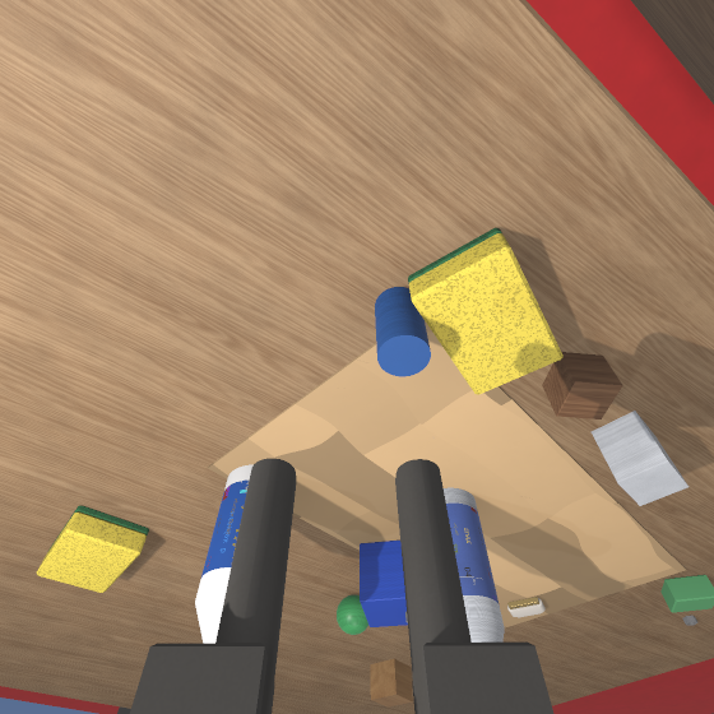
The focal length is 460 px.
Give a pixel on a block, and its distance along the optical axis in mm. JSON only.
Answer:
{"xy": [582, 385], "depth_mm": 282}

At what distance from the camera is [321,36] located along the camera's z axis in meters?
0.20

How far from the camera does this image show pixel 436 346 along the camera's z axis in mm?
300

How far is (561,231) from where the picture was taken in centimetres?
25.2

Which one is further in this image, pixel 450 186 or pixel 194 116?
pixel 450 186

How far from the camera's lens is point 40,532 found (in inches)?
17.65

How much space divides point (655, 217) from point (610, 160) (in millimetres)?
46

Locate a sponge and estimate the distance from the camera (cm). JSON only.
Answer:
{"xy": [485, 313], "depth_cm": 25.2}

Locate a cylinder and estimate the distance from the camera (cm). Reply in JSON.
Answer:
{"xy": [400, 334], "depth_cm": 23.4}

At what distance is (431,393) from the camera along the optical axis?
326mm

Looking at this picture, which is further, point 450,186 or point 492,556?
point 492,556

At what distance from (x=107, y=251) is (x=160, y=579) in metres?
0.41

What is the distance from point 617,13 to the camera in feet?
2.65

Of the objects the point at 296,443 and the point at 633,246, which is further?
the point at 296,443

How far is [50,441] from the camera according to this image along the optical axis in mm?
363

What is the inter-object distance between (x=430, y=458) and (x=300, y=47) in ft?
0.95

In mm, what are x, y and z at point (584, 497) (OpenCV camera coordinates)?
(203, 126, 407)

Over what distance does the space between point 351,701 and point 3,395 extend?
30.60 inches

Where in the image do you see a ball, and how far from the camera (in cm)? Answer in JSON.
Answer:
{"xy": [351, 616], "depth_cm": 50.2}

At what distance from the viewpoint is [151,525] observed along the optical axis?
44.1cm

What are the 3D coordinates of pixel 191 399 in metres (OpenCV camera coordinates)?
(-0.121, 0.031, 0.334)

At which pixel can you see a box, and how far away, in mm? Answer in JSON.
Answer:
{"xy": [383, 583], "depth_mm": 422}

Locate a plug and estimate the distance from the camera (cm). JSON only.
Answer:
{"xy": [525, 607], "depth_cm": 53.1}
